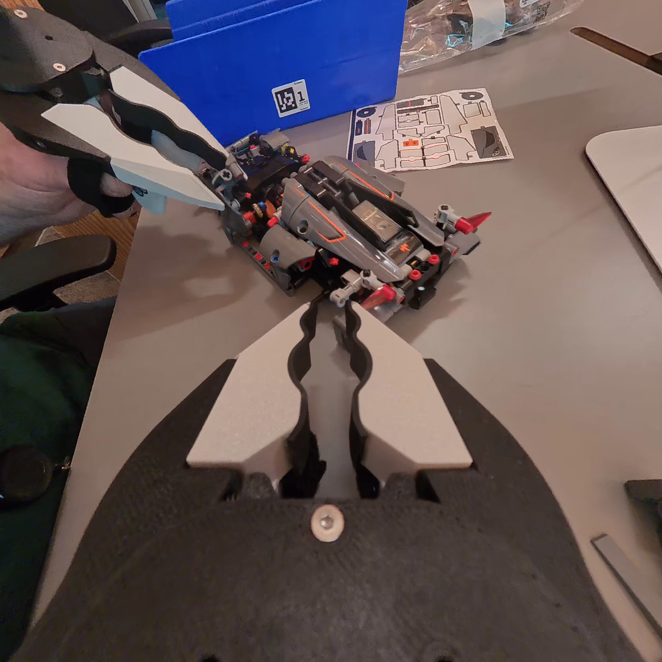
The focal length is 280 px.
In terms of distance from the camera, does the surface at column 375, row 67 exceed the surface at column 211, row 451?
yes
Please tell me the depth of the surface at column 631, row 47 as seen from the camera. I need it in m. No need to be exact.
~0.32 m
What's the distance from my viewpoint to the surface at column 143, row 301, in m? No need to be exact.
~0.25 m
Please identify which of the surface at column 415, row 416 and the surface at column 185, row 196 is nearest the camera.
the surface at column 415, row 416
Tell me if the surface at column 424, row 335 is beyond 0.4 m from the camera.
no
